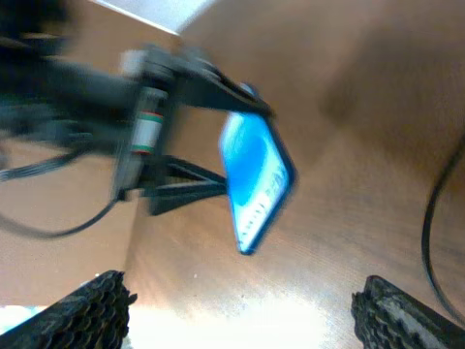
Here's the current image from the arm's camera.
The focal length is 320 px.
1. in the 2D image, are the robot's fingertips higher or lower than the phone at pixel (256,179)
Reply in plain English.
In the 2D image, the robot's fingertips appear lower than the phone at pixel (256,179).
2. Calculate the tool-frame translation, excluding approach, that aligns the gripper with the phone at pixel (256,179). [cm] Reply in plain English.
In the gripper's frame, pointing the fingers straight at the phone at pixel (256,179) calls for a shift of 0.7 cm to the right and 2.6 cm down.
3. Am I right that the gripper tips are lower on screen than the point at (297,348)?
No.
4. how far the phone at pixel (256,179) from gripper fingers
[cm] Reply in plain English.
The phone at pixel (256,179) is located 13.2 cm from the end effector's fingertips.
